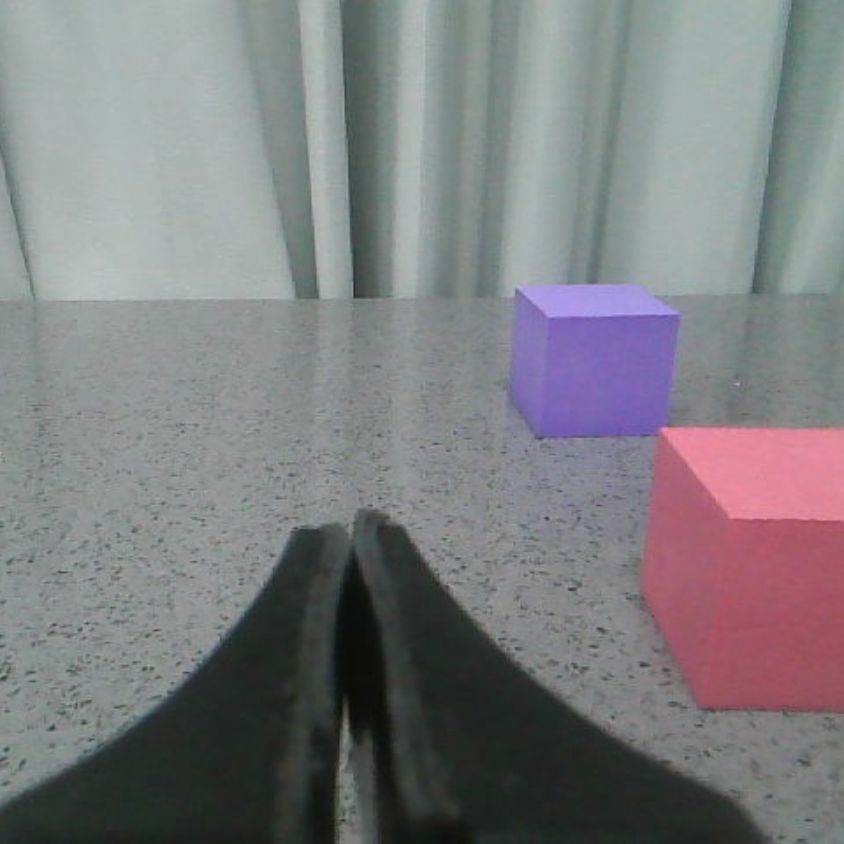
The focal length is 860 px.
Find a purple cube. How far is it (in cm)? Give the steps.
Position in the image: (591, 357)
Endpoints: (512, 361), (676, 361)
Span in the image = 676 - 512 = 164 px
Actual span ~ 7.9 cm
Distance = focal length * actual span / span in the image = 860 * 7.9 / 164 = 41.4 cm
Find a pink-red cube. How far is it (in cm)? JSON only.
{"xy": [779, 563], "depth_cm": 21.9}
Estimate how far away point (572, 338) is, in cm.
39.0
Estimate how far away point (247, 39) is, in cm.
60.8
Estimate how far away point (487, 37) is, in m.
0.645
